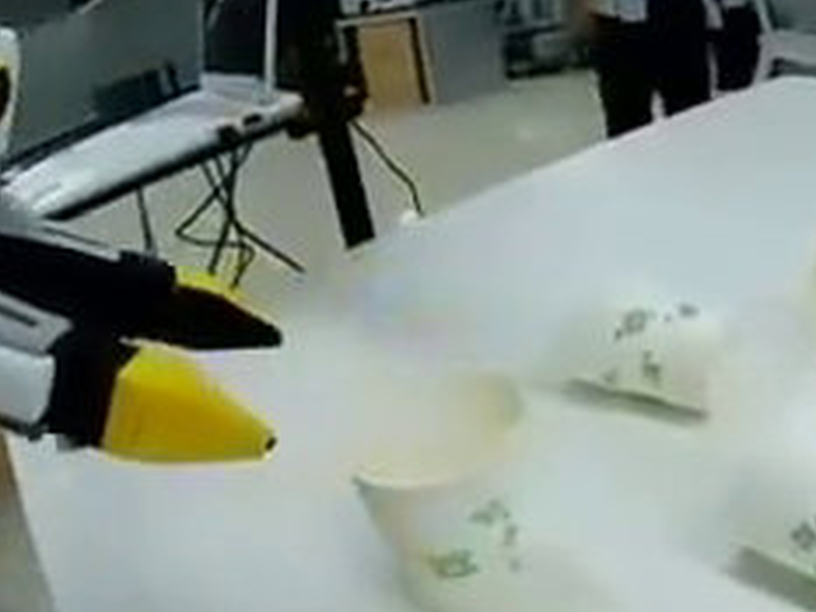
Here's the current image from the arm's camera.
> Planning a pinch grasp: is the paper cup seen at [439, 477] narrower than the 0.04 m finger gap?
no
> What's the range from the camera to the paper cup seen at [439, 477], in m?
0.248
